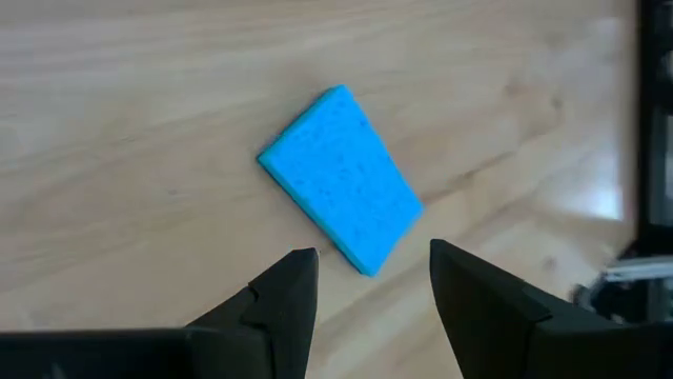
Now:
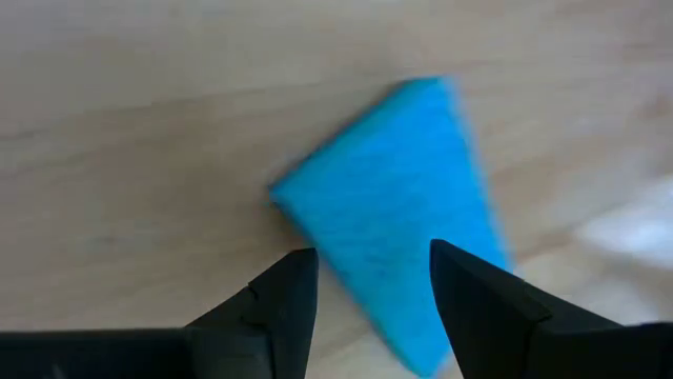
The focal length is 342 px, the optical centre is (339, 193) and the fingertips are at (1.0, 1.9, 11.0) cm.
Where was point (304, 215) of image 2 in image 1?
[281, 172]
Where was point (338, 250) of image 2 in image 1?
[307, 195]
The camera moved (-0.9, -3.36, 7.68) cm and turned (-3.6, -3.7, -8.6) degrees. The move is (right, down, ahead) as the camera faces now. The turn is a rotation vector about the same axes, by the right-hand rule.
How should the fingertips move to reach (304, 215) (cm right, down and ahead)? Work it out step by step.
Same point in image 1: (281, 172)
Lens distortion: small
With the camera's turn undone = (281, 172) rotated by (3.6, 3.7, 8.6) degrees = (309, 144)
Disparity in y = 144 - 215 = -71 px
Pixels from centre = 144 - 193 = -49 px
Depth = (focal length · move down - pixels from centre · move ahead) / disparity = (342 · (-3.36) - (-49) · 7.68) / (-71) = (-1149.12 - (-376.32)) / (-71) = -772.8 / (-71) = 10.9 cm
Right of the camera = (x - centre x) · depth / focal length = (304 - 339) · 10.9 / 342 = -1.1 cm
Down from the camera = (y - centre y) · depth / focal length = (215 - 193) · 10.9 / 342 = 0.7 cm
From the fingertips = (right, down, depth) - fingertips = (-1.1, 0.7, 10.9) - (1.0, 1.9, 11.0) = (-2.1, -1.2, -0.1) cm
Between the fingers? maybe
